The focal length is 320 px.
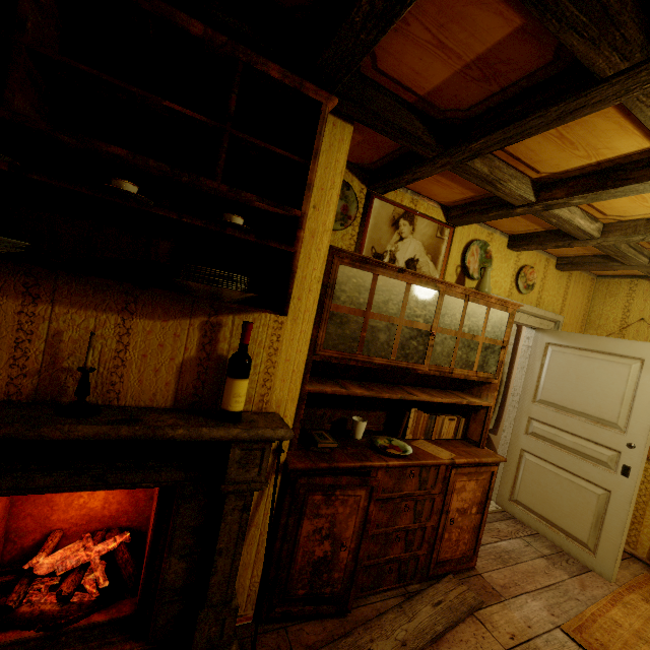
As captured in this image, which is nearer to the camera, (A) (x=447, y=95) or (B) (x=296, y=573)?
(A) (x=447, y=95)

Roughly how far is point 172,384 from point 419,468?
1.73 meters

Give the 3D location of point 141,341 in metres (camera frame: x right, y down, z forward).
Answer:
(-0.81, 0.07, 1.44)

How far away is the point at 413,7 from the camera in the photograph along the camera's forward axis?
1138mm

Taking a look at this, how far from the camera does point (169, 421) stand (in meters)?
1.38

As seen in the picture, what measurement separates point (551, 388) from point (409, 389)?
6.44ft

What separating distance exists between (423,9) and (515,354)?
4610mm

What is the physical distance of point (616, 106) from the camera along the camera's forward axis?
4.53 feet

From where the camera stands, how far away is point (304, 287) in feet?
5.73

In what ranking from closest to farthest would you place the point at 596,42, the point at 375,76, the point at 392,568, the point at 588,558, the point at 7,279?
the point at 596,42 → the point at 7,279 → the point at 375,76 → the point at 392,568 → the point at 588,558

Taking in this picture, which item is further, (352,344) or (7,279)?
(352,344)

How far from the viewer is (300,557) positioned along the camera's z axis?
189cm

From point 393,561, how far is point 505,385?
3.43m

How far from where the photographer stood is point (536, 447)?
137 inches

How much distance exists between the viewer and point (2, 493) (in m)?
1.24

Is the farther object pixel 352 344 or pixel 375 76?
pixel 352 344

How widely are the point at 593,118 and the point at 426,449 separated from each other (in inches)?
85.0

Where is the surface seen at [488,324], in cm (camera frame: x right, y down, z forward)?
(129, 0, 258)

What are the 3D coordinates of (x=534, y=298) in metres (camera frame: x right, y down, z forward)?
(2.27, -0.29, 3.52)

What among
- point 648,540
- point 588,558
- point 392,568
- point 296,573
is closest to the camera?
point 296,573

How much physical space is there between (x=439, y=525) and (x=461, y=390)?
3.75ft

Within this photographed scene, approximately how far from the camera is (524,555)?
9.80 ft

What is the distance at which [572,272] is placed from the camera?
3762mm
